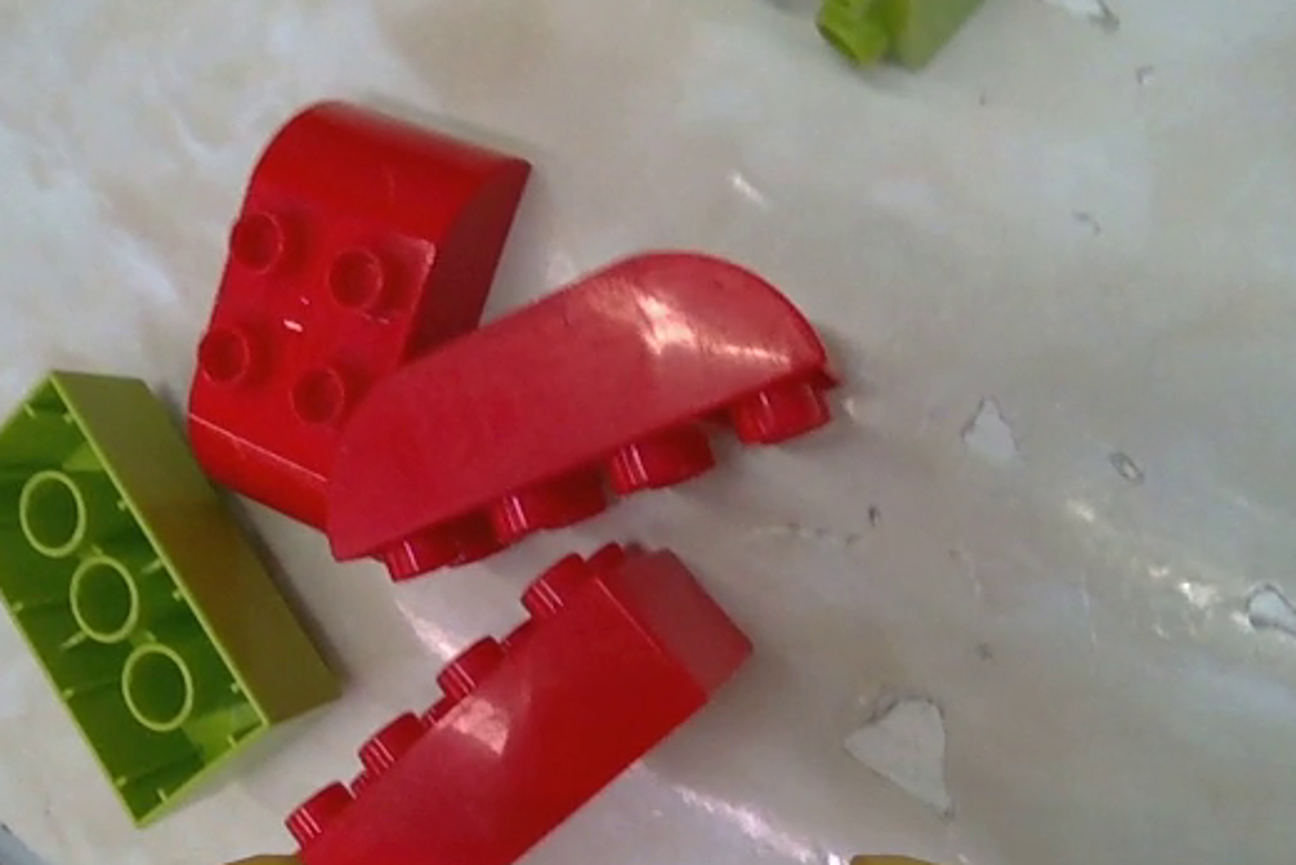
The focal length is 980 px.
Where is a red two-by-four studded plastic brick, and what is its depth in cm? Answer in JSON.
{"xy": [624, 646], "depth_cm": 11.1}
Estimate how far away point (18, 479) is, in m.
0.159
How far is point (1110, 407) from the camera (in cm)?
11.9
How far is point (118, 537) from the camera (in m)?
0.152
